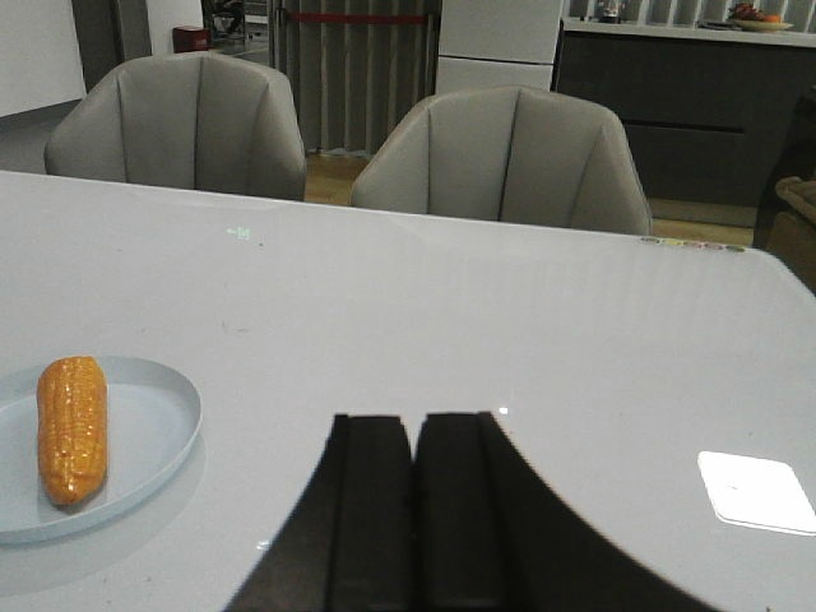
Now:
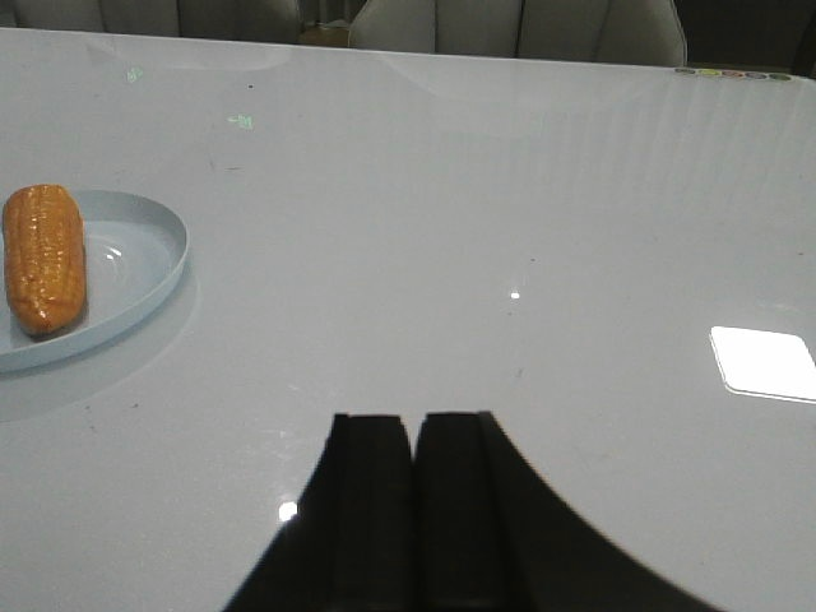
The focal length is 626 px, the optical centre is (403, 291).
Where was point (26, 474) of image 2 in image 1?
out of view
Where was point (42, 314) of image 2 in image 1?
[71, 487]
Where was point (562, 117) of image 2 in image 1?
[540, 284]
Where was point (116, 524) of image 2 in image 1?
out of view
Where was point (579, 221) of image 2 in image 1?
[554, 393]
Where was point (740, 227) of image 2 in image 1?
[698, 403]
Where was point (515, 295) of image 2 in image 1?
hidden
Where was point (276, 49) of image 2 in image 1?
[284, 206]
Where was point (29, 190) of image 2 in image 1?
[64, 363]
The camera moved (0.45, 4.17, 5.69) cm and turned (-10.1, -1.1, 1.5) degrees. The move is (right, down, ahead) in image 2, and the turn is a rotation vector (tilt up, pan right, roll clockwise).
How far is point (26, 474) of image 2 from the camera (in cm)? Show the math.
Match in image 1: out of view, so can't triangulate
Depth by eye ≈ 28.4 cm
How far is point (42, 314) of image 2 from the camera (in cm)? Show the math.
Match in image 1: (71, 487)
Lens distortion: small
With the camera's turn undone = (71, 487) rotated by (10.1, 1.1, -1.5) degrees = (102, 378)
Parallax in y = 378 - 314 = 64 px
Pixels from centre = 378 - 291 = 87 px
Depth = (focal length * move down - pixels from centre * move ahead) / parallax = (626 * 4.17 - 87 * 5.69) / 64 = (2610.42 - 495.03) / 64 = 2115.39 / 64 = 33.1 cm
